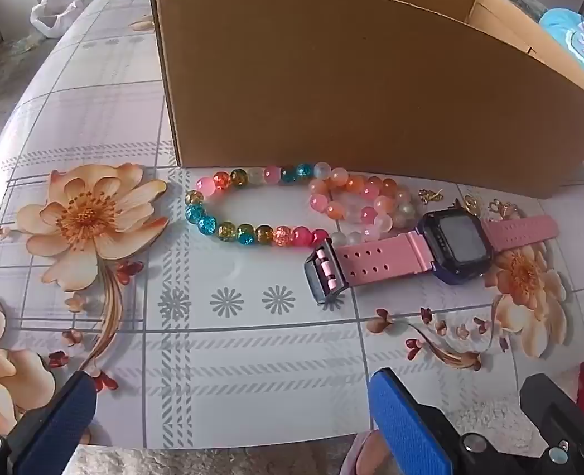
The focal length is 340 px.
Query: I'm checking: the spot at pixel (x=392, y=391) further than 220 millimeters from the camera?
Result: No
Query: distance from camera to the spot at pixel (x=186, y=253), in millimeters?
Result: 162 millimeters
Query: In this picture, how far from the camera is the spot at pixel (x=405, y=244), in millimeters?
Result: 175 millimeters
Query: What's the z-distance of the spot at pixel (x=398, y=152) from the camera, in millimeters?
Result: 194 millimeters
Query: Could you estimate how far the spot at pixel (x=215, y=263) is from the camera, in millimeters?
Result: 162 millimeters
Query: What's the distance to the spot at pixel (x=275, y=231) from the camera position, in millimeters?
Result: 170 millimeters
Query: So how far away from us is the spot at pixel (x=457, y=329) in this picture, in millimeters?
Result: 166 millimeters
Query: Q: distance between the spot at pixel (x=186, y=253) and the spot at pixel (x=457, y=329), in millimeters?
Result: 148 millimeters
